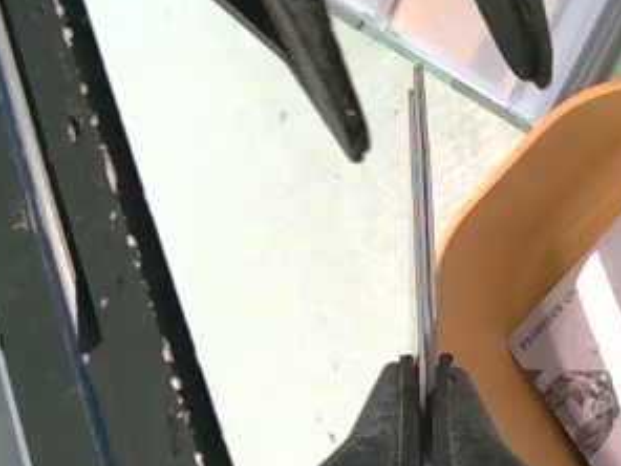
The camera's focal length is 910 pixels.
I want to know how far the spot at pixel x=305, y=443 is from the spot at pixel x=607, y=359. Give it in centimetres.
Approximately 13.4 cm.
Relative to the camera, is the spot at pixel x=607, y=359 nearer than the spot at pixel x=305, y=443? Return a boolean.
true
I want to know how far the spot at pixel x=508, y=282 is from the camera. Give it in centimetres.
Around 24.7 cm.
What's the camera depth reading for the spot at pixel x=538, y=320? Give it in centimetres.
24.5 cm from the camera.
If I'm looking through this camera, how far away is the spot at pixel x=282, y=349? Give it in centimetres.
Around 33.8 cm.
